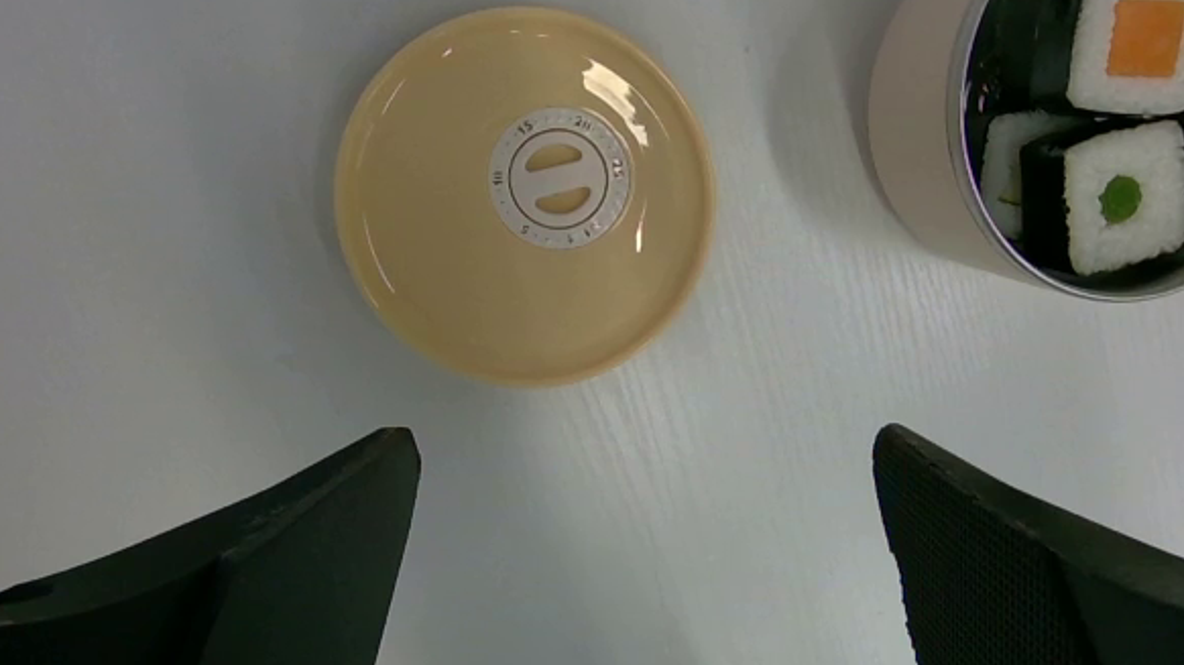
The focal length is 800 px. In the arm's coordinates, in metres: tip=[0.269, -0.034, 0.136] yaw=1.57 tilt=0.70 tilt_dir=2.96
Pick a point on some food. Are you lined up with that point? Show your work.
Food: pixel (1103, 210)
Going straight down, the gripper lands at: (591, 340)
Error right in the image: about 0.150 m
Error up in the image: about 0.041 m
Image right, in the arm's axes = (cos(yaw), sin(yaw)) = (cos(1.57), sin(1.57)) = (0.001, 1.000)
Image up, in the arm's axes = (-sin(yaw), cos(yaw)) = (-1.000, 0.001)
Move = error right * image right + error up * image up = 0.150 * (0.001, 1.000) + 0.041 * (-1.000, 0.001) = (-0.041, 0.150) m
New position = tip + move = (0.269, -0.034) + (-0.041, 0.150) = (0.228, 0.116) m
Length of the move = sqrt((-0.041)^2 + 0.150^2) = 0.156 m
Lined up (within 0.02 m)? 0.156 >= 0.02, so no
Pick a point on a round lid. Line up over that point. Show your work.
Round lid: pixel (525, 196)
Going straight down, the gripper lands at: (591, 340)
Error right in the image: about -0.020 m
Error up in the image: about 0.046 m
Image right, in the arm's axes = (cos(yaw), sin(yaw)) = (cos(1.57), sin(1.57)) = (0.001, 1.000)
Image up, in the arm's axes = (-sin(yaw), cos(yaw)) = (-1.000, 0.001)
Move = error right * image right + error up * image up = -0.020 * (0.001, 1.000) + 0.046 * (-1.000, 0.001) = (-0.046, -0.020) m
New position = tip + move = (0.269, -0.034) + (-0.046, -0.020) = (0.223, -0.054) m
Length of the move = sqrt((-0.046)^2 + (-0.020)^2) = 0.050 m
Lined up to begin with (within 0.02 m)? 0.050 >= 0.02, so no
